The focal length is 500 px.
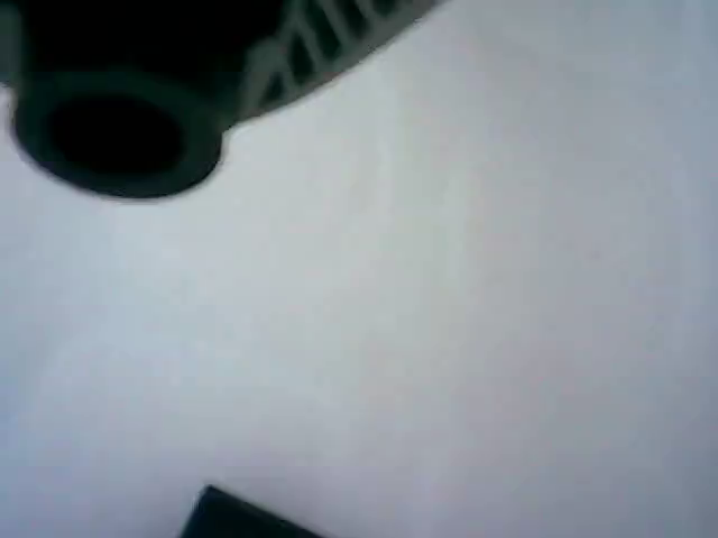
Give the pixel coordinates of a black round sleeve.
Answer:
[112, 135]

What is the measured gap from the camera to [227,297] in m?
0.22

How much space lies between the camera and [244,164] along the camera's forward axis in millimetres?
203

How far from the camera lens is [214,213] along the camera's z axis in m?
0.21

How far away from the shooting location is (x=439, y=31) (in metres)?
0.19

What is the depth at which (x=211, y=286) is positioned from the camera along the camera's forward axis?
0.724 feet

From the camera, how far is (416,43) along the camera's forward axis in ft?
0.61
